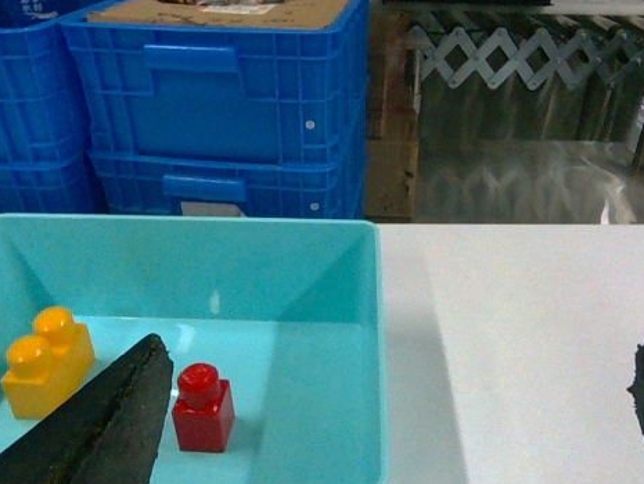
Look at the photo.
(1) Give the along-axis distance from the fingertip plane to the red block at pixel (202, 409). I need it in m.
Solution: 0.165 m
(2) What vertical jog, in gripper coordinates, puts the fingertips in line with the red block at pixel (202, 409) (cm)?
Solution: down: 21.5 cm
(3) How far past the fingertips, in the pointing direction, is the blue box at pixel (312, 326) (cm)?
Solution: 28.9 cm
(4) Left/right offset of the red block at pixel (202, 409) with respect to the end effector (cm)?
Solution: left: 10.2 cm
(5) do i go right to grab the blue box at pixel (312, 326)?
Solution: no
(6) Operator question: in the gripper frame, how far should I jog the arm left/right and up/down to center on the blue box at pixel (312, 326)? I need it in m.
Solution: left: 0.043 m; down: 0.255 m
